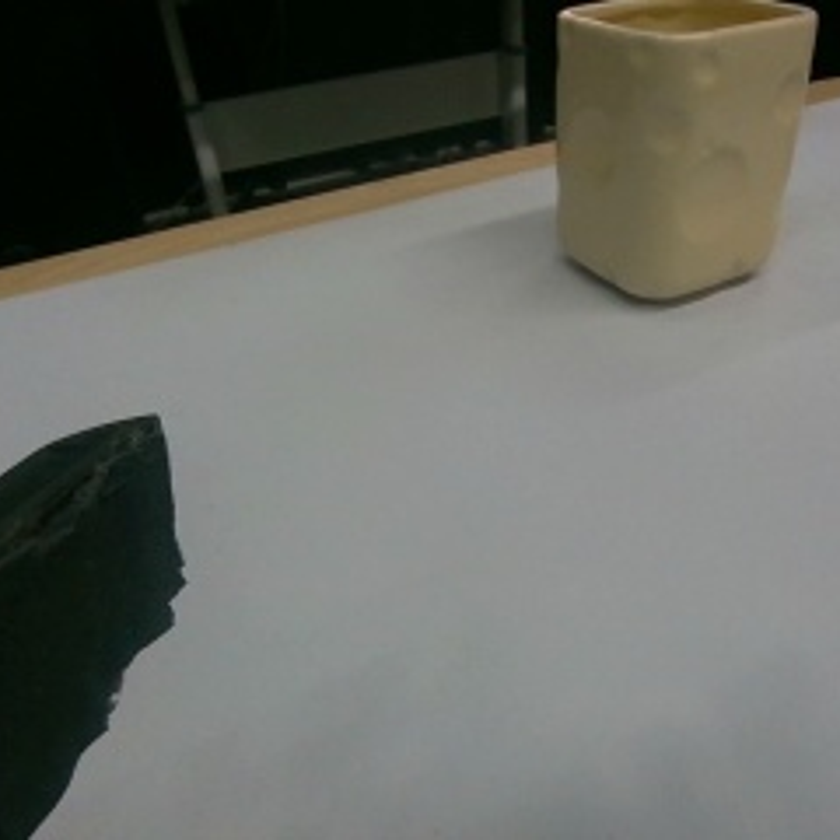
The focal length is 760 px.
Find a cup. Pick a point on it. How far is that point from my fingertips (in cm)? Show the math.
Where the fingertips would meet: at (545, 464), depth: about 11.2 cm
Cup: at (684, 71), depth: about 27.5 cm
Ahead = object depth - fingertip depth = 27.5 - 11.2 = 16.3 cm
Right of the fingertips: about 6.6 cm
Down from the fingertips: about -13.3 cm
Total distance = sqrt(ahead^2 + right^2 + down^2) = sqrt(16.3^2 + 6.6^2 + (-13.3)^2) = 22.0 cm
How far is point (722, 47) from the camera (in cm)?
27.3
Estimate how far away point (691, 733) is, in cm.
17.9
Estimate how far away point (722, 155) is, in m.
0.30
